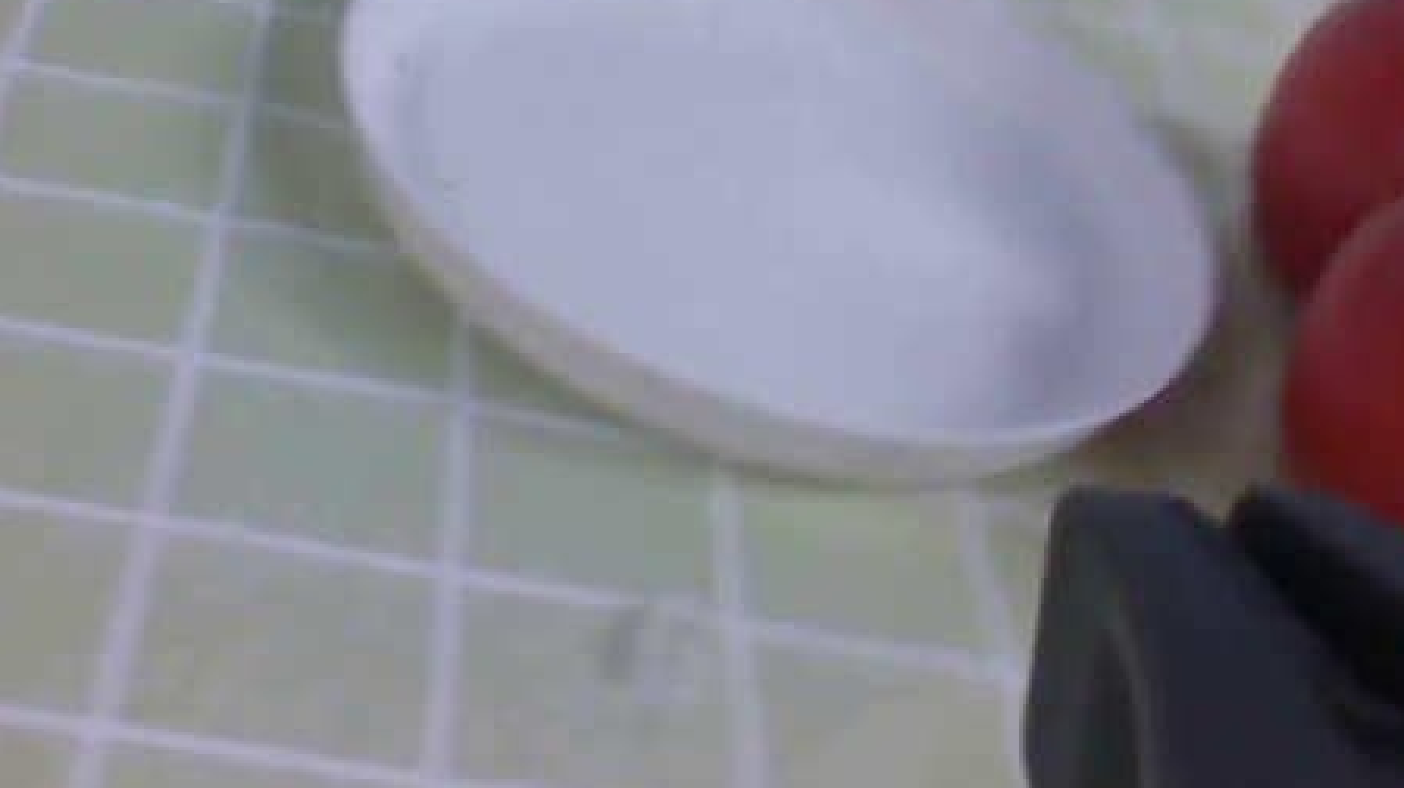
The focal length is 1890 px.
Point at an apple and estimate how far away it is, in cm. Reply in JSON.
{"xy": [1380, 107], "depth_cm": 38.8}
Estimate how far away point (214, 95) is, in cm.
39.2
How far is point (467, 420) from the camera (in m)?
0.332
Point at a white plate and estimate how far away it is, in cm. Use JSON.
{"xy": [761, 179], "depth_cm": 41.1}
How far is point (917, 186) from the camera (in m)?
0.423
